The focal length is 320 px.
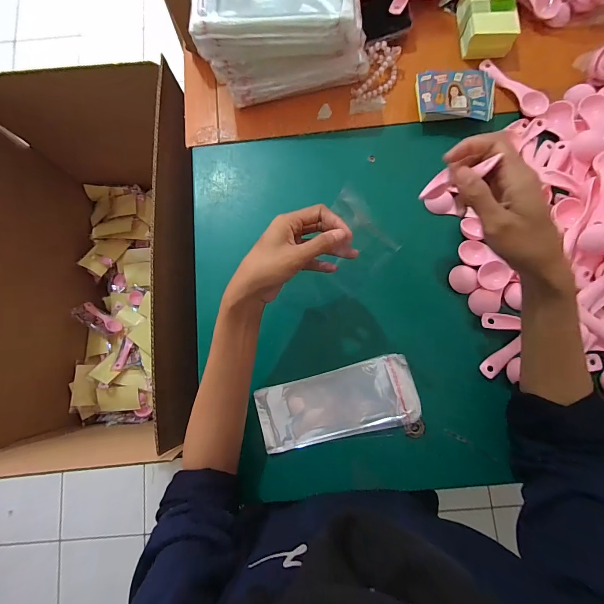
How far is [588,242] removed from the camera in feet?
1.270

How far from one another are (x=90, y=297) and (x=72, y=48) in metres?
1.496

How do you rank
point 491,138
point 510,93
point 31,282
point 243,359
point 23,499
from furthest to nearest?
point 23,499
point 31,282
point 510,93
point 243,359
point 491,138

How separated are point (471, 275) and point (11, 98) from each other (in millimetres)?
853

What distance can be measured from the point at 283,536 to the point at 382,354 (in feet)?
0.709

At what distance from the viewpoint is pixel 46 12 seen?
1538 mm

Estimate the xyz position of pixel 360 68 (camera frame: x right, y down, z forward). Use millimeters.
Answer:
(80, -322, 446)

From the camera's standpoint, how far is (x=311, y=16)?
36.5cm

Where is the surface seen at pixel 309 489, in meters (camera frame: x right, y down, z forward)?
(0.010, 0.222, 0.380)

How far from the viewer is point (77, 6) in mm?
1551

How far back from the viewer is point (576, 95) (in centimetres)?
44.5

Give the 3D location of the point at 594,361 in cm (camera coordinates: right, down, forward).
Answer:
(34.9, 7.1, 38.5)

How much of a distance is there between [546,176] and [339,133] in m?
0.275

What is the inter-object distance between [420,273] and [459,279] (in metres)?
0.047

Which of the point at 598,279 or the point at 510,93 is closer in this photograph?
the point at 598,279

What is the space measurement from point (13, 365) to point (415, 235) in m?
0.750

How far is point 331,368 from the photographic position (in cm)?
40.4

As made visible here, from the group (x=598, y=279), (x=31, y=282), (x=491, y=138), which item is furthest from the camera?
(x=31, y=282)

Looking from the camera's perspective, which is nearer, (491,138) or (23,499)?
(491,138)

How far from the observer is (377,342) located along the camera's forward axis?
407mm

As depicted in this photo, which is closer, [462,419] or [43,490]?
[462,419]

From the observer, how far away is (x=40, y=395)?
66.3cm

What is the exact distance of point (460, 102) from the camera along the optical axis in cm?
43.0
